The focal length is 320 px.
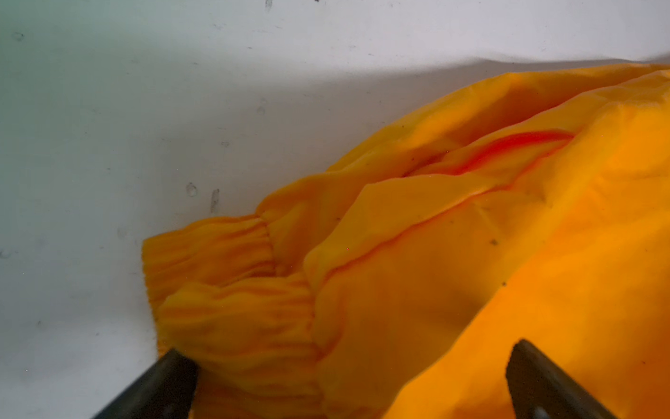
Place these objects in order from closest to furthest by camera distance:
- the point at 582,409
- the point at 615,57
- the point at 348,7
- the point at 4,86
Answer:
1. the point at 582,409
2. the point at 4,86
3. the point at 348,7
4. the point at 615,57

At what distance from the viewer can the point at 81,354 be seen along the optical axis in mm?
130

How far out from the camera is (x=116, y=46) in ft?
0.433

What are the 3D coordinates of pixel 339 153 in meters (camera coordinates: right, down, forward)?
(0.003, -0.027, 0.158)

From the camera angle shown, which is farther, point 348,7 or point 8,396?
point 348,7

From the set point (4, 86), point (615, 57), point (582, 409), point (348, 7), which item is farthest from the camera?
point (615, 57)

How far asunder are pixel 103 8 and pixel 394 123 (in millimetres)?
136

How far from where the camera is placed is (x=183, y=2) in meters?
0.139

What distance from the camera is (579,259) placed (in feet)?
0.632

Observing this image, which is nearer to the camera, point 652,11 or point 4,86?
point 4,86

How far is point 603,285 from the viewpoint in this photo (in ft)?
0.656

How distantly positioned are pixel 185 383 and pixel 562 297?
20.2cm

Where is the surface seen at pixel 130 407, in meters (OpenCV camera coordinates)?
(-0.044, 0.039, 0.076)

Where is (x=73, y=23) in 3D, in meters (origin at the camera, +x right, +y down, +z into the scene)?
(-0.105, -0.071, 0.128)

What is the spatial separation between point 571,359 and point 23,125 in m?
0.291

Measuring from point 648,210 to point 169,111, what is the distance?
0.293 meters

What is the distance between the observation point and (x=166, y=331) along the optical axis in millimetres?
100

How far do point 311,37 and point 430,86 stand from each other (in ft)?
0.231

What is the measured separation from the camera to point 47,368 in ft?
0.418

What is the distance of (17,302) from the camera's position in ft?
0.409

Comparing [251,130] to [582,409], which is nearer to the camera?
[582,409]

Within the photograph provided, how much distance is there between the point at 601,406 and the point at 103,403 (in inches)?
6.24

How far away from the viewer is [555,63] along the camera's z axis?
0.203 m
